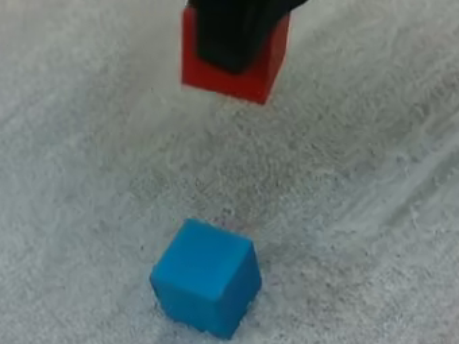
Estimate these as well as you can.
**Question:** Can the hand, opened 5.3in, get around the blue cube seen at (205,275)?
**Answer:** yep

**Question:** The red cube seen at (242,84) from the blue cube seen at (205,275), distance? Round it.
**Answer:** 4in

